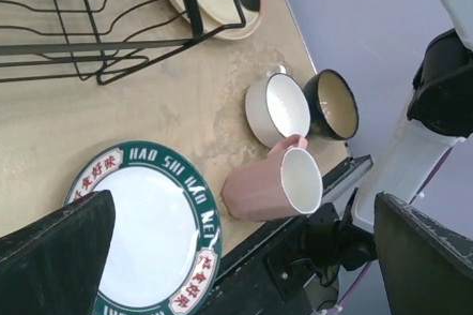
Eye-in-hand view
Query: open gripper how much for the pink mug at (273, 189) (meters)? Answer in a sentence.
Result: To grasp the pink mug at (273, 189), the gripper must open about 0.076 m.
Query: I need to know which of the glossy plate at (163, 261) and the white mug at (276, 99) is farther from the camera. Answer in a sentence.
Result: Comparing the white mug at (276, 99) and the glossy plate at (163, 261), the more distant object is the white mug.
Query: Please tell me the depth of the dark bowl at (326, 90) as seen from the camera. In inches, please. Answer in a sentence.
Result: From the lens, the dark bowl at (326, 90) is about 30.3 in away.
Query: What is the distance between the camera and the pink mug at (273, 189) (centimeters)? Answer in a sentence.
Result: The depth of the pink mug at (273, 189) is 54.0 cm.
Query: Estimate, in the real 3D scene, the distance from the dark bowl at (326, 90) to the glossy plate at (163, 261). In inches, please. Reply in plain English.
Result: Straight-line distance, the dark bowl at (326, 90) to the glossy plate at (163, 261): 15.7 in.
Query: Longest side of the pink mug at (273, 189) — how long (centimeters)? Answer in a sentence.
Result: Measured along its longest side, the pink mug at (273, 189) is about 12.7 cm.
